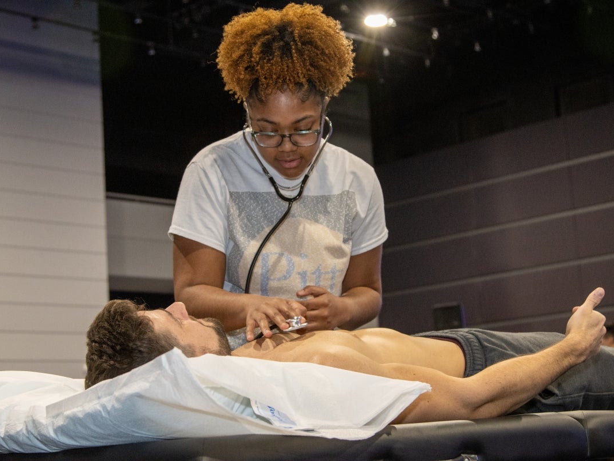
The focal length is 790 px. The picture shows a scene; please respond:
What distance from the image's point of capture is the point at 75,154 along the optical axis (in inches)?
224

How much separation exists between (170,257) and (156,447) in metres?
5.40

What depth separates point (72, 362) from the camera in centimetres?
536

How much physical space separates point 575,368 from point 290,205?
716 mm

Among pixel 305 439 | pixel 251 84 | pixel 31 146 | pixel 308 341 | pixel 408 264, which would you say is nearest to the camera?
pixel 305 439

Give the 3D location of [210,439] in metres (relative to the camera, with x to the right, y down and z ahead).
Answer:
(-0.13, 0.29, 1.08)

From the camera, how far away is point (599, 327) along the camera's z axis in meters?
1.64

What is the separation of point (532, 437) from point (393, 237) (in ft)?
19.7

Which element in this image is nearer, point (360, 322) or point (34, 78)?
point (360, 322)

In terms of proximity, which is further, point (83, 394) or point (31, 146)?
point (31, 146)

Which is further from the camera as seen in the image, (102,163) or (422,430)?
(102,163)

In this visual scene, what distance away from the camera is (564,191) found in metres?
6.13

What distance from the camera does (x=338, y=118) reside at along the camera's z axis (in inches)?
281

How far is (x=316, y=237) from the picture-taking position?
1834mm

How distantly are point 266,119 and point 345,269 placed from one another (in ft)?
1.40

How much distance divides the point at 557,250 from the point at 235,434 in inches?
213

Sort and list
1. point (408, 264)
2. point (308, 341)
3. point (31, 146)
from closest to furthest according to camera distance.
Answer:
point (308, 341)
point (31, 146)
point (408, 264)

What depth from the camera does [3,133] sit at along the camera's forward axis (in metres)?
5.39

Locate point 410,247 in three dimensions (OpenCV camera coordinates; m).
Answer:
(0.94, 0.15, 7.11)

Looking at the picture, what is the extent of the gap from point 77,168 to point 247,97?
13.8ft

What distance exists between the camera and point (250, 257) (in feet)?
5.91

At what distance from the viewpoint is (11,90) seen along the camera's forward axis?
5503mm

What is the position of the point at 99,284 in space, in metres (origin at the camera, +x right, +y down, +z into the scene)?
(-1.47, 0.39, 5.59)
